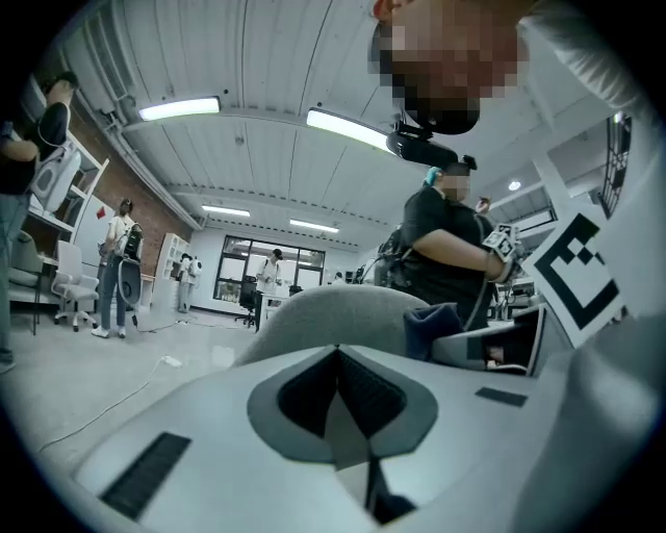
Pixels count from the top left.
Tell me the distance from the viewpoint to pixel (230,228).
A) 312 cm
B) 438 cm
B
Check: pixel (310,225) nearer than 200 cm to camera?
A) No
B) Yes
A
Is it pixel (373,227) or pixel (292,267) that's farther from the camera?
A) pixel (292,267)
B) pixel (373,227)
A
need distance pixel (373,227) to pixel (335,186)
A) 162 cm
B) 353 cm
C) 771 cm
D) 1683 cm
A
